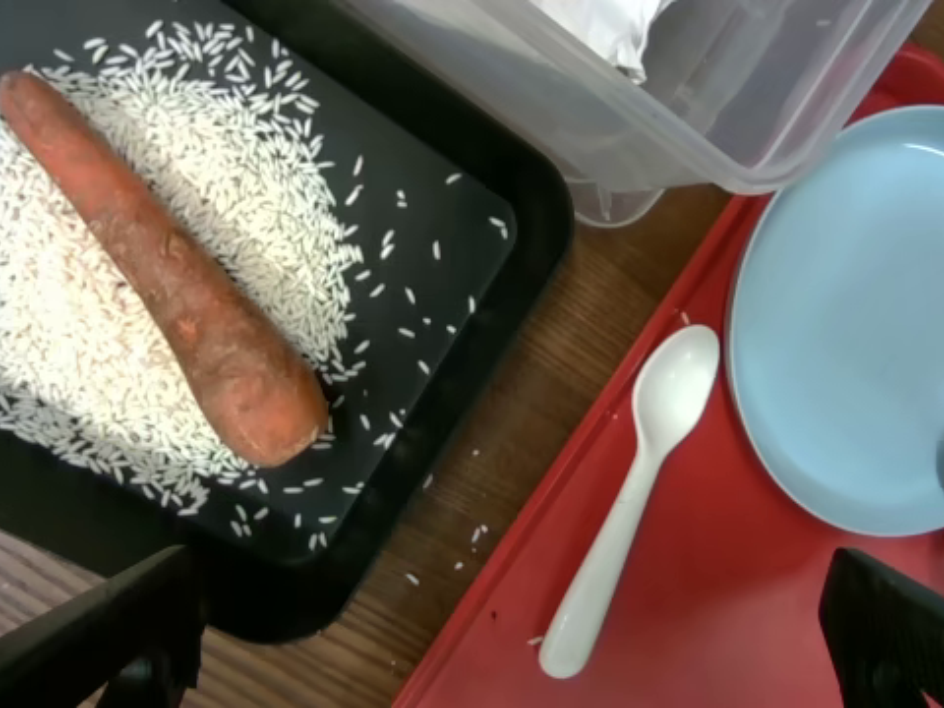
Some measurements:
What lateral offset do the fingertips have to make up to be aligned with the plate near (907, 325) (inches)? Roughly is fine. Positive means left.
-7
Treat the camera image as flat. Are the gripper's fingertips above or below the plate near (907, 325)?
below
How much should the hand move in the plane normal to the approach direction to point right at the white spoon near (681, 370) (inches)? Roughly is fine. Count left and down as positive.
-3, 2
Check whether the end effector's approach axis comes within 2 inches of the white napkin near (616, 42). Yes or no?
no
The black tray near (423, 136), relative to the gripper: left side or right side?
left
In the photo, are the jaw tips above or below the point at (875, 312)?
below
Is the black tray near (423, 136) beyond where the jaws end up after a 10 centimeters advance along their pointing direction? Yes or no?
yes
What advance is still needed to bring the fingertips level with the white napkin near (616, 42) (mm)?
173
